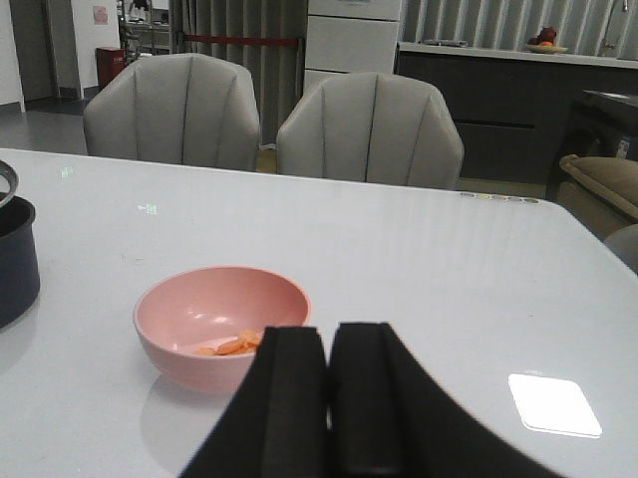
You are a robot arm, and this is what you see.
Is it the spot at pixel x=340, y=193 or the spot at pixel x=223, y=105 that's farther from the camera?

the spot at pixel x=223, y=105

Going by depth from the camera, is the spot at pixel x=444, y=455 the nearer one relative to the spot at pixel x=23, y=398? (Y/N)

Y

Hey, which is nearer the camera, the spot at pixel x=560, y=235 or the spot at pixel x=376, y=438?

the spot at pixel x=376, y=438

